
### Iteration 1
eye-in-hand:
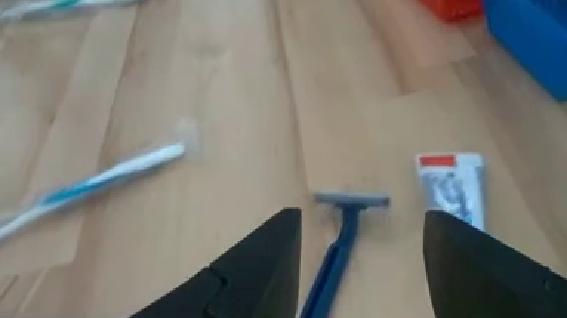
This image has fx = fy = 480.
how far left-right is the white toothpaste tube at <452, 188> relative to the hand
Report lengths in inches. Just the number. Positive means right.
2.2
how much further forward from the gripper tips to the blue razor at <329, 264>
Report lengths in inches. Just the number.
4.3
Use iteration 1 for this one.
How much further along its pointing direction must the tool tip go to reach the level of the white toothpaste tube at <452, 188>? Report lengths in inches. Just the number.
5.2

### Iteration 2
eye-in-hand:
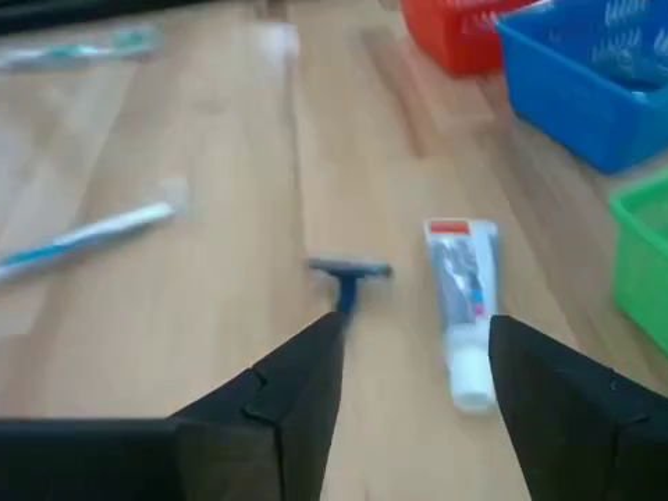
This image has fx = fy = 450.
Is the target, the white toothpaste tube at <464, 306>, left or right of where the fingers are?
right
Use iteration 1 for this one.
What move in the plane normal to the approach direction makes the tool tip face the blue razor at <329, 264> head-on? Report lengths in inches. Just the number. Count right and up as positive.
-0.4, -3.3
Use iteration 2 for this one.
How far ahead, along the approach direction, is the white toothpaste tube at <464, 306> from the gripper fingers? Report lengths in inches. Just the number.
2.8
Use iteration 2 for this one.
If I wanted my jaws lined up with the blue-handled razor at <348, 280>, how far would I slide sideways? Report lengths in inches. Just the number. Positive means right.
-1.1
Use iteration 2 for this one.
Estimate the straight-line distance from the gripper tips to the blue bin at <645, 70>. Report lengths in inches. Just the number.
11.8
